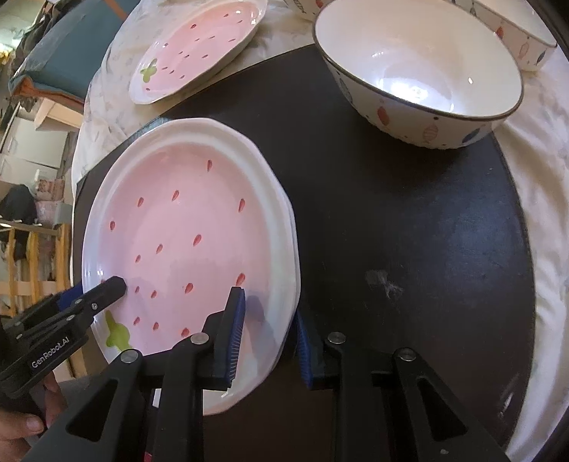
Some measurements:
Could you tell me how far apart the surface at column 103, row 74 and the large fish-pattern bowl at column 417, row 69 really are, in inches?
Approx. 21.5 in.
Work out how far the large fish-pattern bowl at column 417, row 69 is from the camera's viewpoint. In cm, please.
Approx. 10.8 cm.
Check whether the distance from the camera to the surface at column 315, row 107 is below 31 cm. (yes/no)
Yes.
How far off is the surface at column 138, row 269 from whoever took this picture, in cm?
Approx. 16.5 cm.
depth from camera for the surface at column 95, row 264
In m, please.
Approx. 0.161 m.
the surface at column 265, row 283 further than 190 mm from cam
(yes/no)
No.
